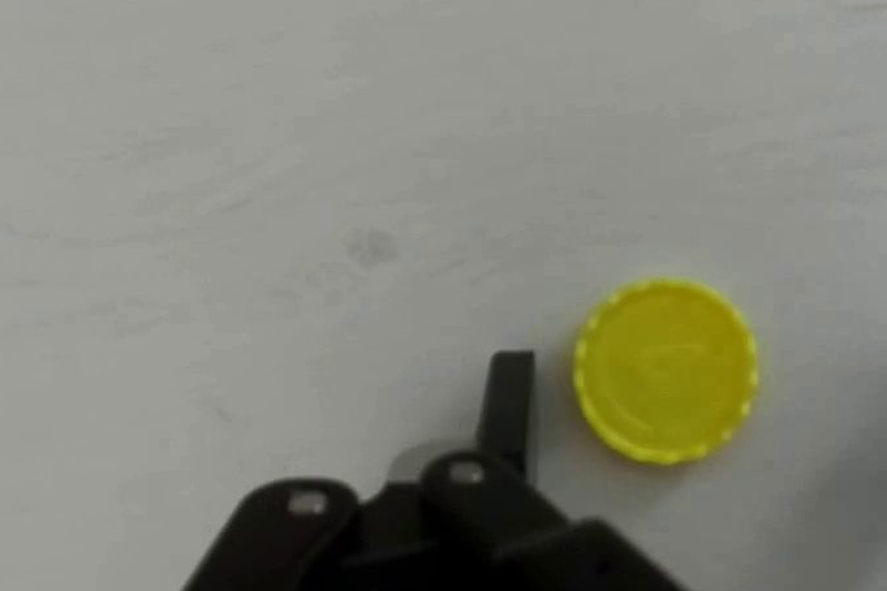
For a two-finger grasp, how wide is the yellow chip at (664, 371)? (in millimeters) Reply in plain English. In reality, the yellow chip at (664, 371) is 32 millimeters wide.
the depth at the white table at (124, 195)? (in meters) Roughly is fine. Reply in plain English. The white table at (124, 195) is at a depth of 0.16 meters.
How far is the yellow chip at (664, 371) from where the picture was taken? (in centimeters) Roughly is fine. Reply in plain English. Measured from the camera, the yellow chip at (664, 371) is 16 centimeters away.
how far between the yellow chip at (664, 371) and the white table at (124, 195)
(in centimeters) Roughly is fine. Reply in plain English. As the crow flies, the yellow chip at (664, 371) to the white table at (124, 195) is 10 centimeters.
